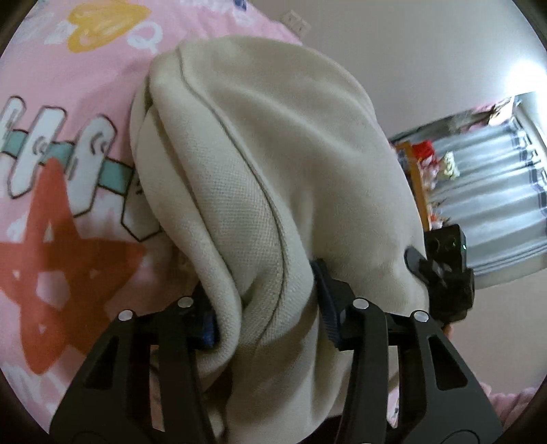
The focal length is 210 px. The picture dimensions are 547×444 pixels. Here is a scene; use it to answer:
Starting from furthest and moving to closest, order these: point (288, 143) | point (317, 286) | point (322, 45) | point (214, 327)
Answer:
point (322, 45)
point (288, 143)
point (317, 286)
point (214, 327)

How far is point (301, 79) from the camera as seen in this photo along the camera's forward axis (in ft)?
0.481

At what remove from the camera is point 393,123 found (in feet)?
4.865

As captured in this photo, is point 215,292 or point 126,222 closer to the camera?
point 215,292

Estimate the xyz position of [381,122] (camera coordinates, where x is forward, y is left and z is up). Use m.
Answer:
(1.512, -0.921, 0.775)

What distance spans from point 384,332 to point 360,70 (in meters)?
1.587

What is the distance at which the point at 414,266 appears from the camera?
109 mm

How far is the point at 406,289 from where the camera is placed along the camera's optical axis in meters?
0.100

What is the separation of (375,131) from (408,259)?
92 mm

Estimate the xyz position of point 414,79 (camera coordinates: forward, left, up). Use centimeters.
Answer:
(103.7, -102.2, 97.0)

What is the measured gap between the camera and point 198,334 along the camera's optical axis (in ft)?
0.206

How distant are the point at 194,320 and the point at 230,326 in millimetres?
15

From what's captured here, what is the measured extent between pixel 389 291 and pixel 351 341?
0.171ft

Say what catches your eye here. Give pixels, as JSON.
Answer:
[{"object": "bulky cream knitted garment", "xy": [273, 191]}, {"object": "pink patterned blanket", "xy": [68, 239]}]

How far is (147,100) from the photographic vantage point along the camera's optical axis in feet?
0.392

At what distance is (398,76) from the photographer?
3.494 feet

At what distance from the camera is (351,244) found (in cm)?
11.0

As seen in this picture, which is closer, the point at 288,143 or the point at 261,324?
the point at 261,324
